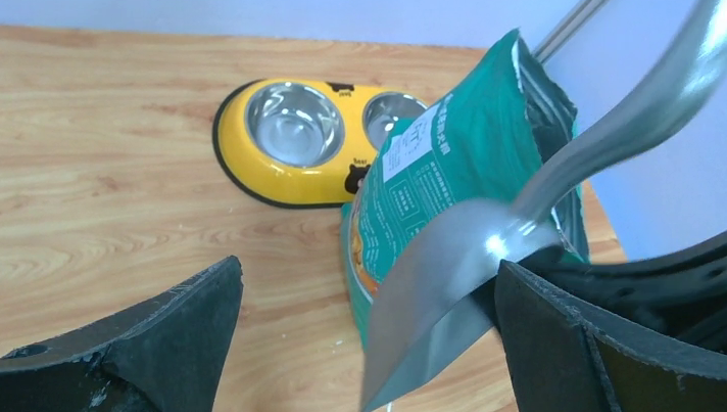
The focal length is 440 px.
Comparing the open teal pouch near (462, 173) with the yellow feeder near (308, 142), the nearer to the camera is the open teal pouch.
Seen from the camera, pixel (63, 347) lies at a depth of 7.6 centimeters.
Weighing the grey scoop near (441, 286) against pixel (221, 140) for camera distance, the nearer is the grey scoop near (441, 286).
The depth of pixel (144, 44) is 63.8 centimeters.
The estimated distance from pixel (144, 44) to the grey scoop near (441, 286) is 63.3 centimeters.
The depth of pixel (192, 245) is 54.1 centimeters.
